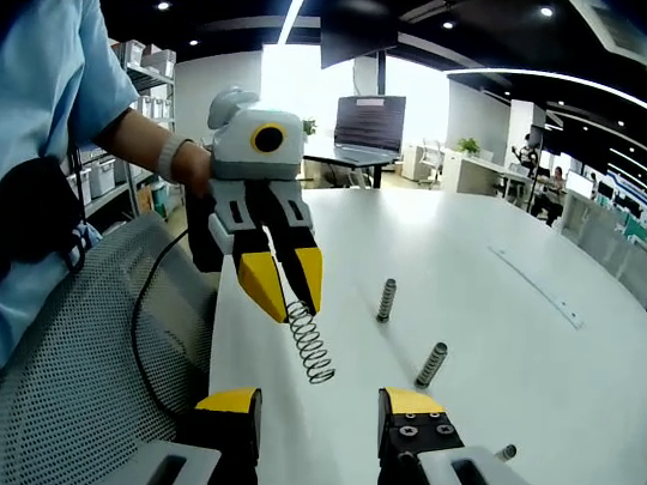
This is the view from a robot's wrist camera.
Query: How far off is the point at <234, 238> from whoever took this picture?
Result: 170 millimeters
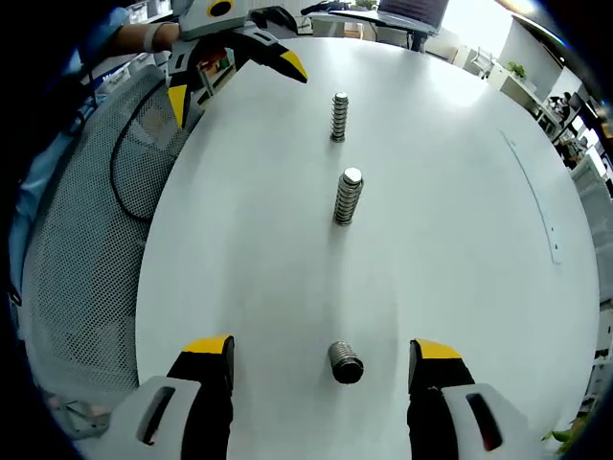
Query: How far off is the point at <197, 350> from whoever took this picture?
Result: 112 millimeters
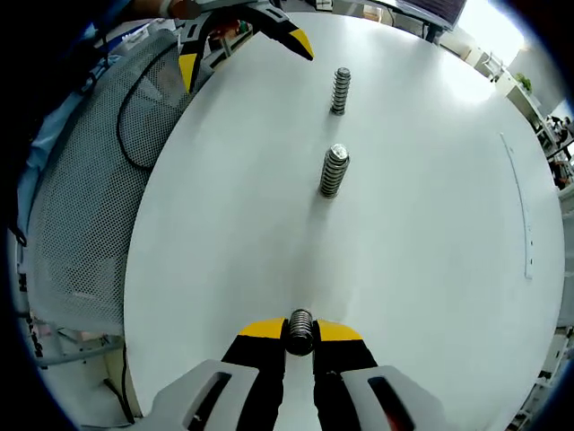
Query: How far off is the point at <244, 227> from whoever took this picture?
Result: 158 millimeters
